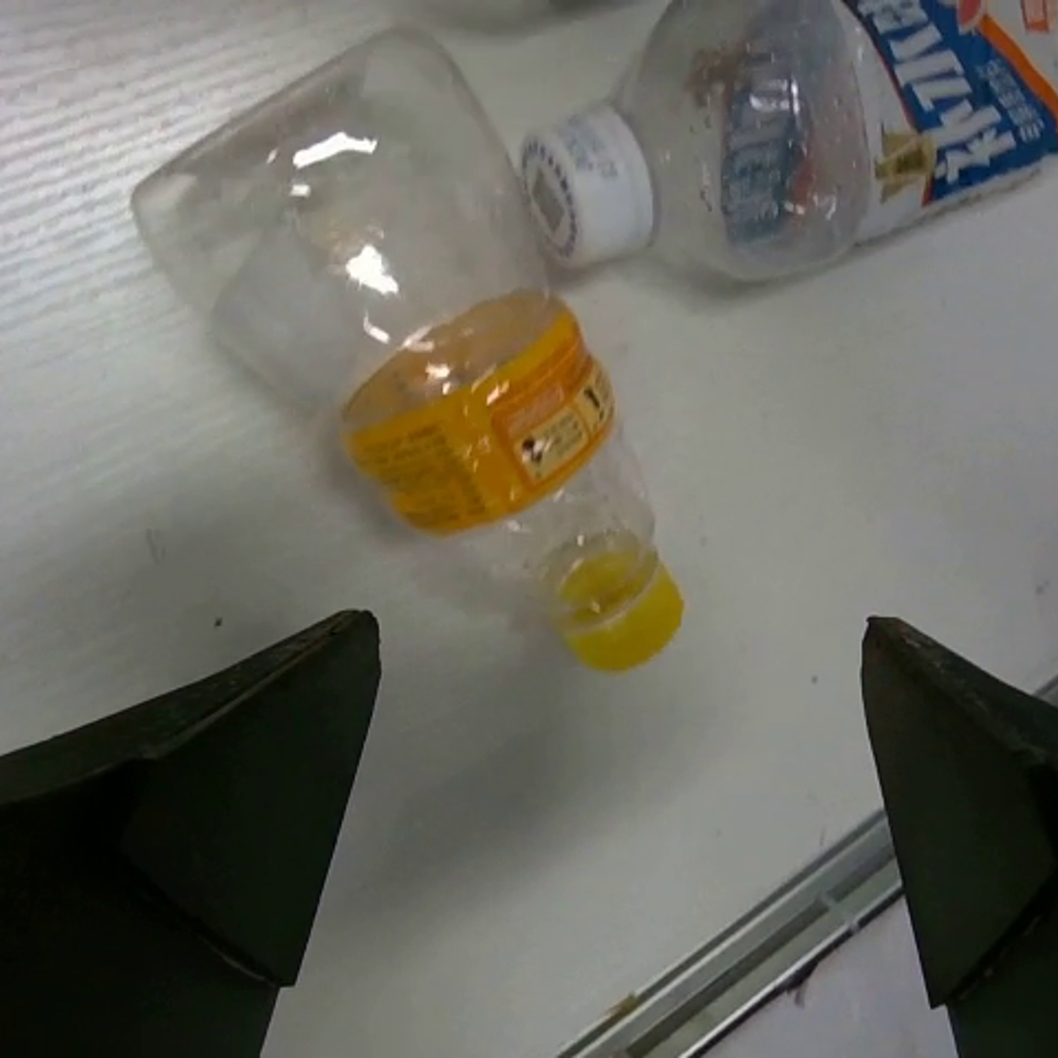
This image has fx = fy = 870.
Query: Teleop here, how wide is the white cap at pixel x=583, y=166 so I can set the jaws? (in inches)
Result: 1.1 in or so.
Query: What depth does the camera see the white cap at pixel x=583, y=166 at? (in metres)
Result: The depth is 0.175 m.
